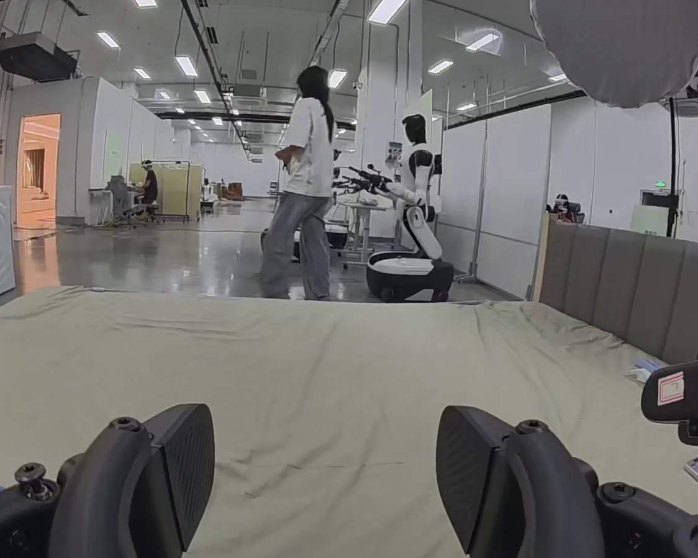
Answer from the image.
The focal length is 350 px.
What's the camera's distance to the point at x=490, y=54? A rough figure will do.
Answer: About 7.2 m.
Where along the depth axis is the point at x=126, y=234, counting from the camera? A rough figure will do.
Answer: About 5.3 m.
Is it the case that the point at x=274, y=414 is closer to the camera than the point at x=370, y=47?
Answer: Yes.
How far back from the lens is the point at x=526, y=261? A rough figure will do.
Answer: About 3.0 m.
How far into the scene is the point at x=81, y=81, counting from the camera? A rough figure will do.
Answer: About 4.9 m.
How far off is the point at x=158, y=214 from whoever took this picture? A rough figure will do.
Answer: About 7.1 m.
